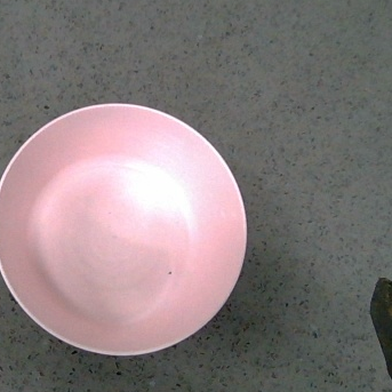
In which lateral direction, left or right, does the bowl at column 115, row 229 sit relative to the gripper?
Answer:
Left!
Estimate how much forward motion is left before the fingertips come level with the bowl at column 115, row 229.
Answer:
It's 0.136m.
